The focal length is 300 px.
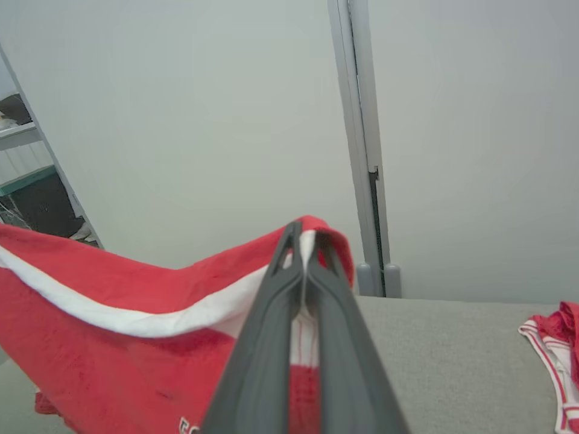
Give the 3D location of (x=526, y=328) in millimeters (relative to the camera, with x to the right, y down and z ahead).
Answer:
(300, 143, 349)

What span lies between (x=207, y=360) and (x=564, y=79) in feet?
2.120

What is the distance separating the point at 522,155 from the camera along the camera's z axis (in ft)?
1.681

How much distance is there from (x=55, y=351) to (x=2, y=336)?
36mm

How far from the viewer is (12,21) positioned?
2.674 ft

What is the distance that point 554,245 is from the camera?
561mm

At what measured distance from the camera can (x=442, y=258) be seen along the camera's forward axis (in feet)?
2.195

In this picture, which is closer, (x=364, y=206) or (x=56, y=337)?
(x=56, y=337)

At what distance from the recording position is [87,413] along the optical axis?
16.0 centimetres

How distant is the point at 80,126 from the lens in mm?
900

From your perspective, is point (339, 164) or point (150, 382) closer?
point (150, 382)

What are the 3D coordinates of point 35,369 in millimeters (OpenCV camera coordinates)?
(-145, 87, 170)

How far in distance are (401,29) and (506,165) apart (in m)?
0.320

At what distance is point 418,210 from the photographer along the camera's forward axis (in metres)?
0.637

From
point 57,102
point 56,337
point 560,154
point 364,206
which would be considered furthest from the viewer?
point 57,102

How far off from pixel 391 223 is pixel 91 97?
2.870 ft

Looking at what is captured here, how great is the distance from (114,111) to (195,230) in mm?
397

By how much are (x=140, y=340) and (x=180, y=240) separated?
86.5cm

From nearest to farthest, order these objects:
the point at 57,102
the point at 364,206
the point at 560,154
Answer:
the point at 560,154 → the point at 364,206 → the point at 57,102

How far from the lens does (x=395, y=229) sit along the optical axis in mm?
680

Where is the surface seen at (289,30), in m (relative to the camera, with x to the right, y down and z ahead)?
(0.000, -0.364, 0.566)

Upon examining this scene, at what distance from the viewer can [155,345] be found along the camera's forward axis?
0.483 feet
